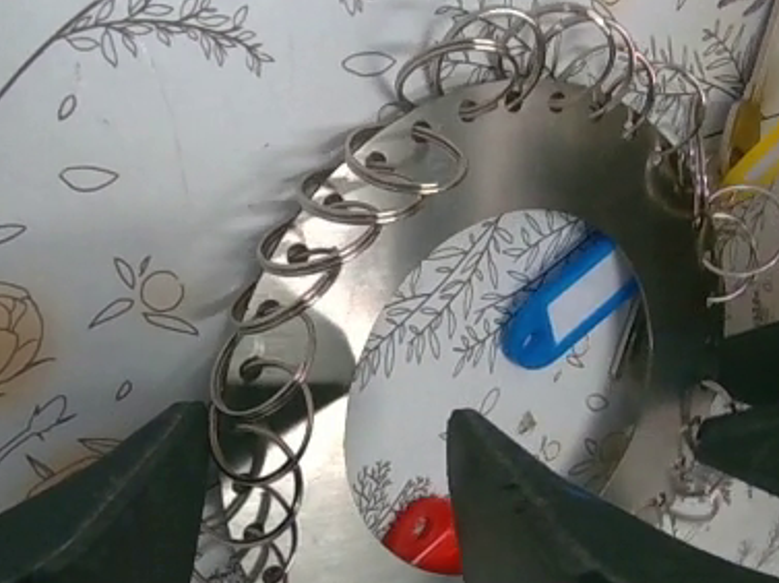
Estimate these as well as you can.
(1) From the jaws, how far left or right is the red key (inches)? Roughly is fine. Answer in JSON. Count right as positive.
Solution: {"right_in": 1}
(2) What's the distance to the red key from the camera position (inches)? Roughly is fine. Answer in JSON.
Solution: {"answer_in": 7}
